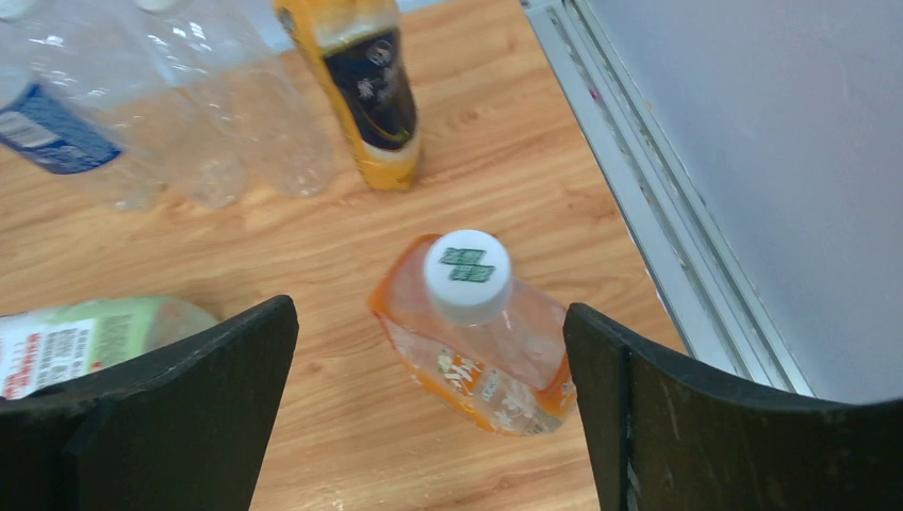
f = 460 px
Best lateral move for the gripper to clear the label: right.
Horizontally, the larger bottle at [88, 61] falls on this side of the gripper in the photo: left
